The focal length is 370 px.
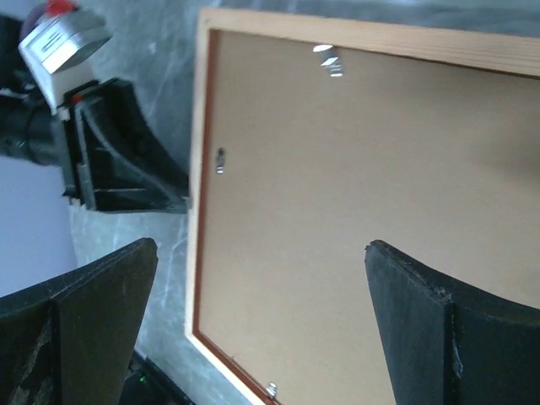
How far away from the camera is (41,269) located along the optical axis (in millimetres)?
675

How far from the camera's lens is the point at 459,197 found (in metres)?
0.20

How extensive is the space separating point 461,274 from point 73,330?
19.5cm

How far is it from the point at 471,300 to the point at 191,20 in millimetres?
316

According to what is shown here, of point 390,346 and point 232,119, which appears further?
point 232,119

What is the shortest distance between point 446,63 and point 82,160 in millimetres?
290

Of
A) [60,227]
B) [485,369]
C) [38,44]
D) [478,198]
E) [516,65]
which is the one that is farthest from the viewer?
[60,227]

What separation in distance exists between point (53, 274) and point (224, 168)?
0.56 metres

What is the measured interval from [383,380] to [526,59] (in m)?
0.22

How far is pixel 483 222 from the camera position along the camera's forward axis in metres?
0.19

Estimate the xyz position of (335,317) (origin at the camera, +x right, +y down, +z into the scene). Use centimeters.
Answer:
(4.9, 8.7, 27.6)

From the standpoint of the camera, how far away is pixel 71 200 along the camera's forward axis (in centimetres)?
33.1

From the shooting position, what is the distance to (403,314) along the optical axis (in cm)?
10.4

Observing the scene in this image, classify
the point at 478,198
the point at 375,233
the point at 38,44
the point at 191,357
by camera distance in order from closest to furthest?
the point at 478,198
the point at 375,233
the point at 38,44
the point at 191,357

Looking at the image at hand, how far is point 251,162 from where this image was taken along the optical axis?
29.4 cm

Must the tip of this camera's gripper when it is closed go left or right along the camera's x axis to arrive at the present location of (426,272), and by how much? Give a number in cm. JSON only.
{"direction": "right", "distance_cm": 4.8}

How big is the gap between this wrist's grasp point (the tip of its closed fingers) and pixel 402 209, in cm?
11.2

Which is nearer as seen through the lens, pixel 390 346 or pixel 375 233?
pixel 390 346

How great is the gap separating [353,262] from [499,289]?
9.0 cm

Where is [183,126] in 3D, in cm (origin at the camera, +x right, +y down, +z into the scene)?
(-8.5, -7.5, 35.9)

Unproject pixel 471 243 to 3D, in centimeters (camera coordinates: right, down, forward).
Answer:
(11.0, 2.2, 19.8)

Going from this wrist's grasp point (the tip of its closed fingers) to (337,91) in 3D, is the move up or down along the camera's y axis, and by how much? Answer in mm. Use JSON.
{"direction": "up", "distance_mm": 89}

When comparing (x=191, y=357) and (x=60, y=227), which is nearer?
(x=191, y=357)

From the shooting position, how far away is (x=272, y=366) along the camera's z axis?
13.08 inches

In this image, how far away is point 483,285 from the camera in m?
0.20

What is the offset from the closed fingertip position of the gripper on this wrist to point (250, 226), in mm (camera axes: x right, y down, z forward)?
(-13, 2, 163)

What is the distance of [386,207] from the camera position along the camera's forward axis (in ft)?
0.75
